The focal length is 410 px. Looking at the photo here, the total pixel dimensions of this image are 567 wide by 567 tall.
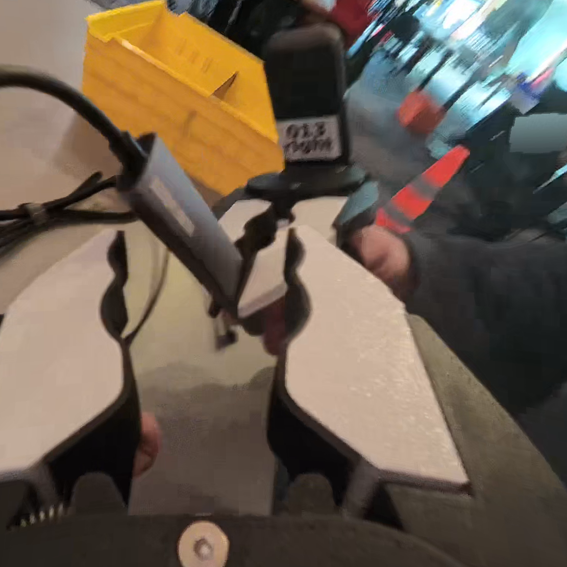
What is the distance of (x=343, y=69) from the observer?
24.0 cm

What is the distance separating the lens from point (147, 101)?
1.423 ft

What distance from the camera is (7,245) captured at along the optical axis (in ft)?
0.95

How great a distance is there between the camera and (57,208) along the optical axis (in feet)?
1.07

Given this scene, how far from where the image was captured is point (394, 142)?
3.87 m

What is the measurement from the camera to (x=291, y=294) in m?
0.10

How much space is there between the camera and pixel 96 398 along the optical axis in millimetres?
68

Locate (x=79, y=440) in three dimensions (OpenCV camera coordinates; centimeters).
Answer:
(-3.3, 2.5, 6.1)

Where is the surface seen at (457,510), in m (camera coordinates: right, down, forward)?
(0.022, 0.031, 0.064)

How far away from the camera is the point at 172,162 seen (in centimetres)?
11.7

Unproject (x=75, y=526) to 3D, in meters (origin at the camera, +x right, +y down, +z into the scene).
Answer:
(-0.026, 0.030, 0.049)

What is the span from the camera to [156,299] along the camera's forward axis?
1.131 ft
